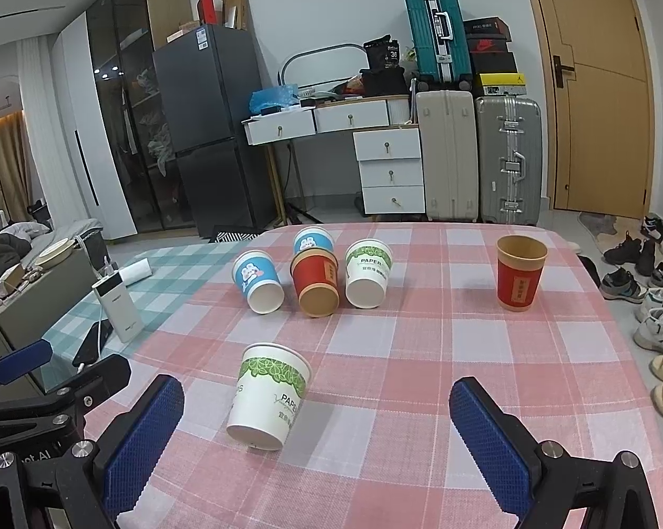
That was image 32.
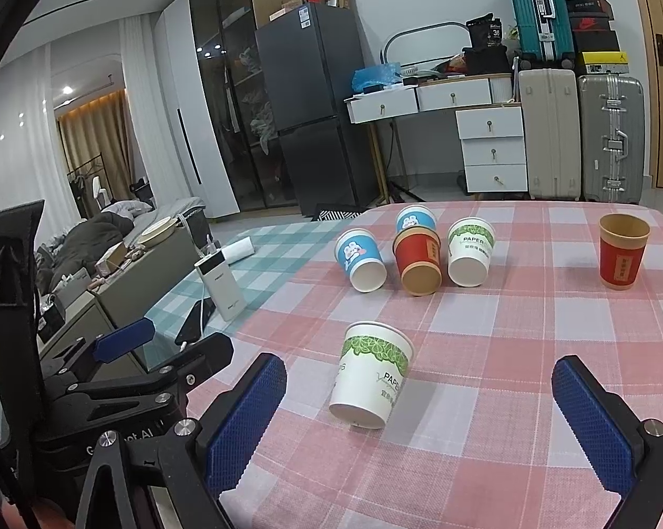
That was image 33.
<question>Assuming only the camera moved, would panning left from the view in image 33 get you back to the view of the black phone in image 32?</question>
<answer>No.</answer>
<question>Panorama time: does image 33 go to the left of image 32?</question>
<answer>Yes.</answer>
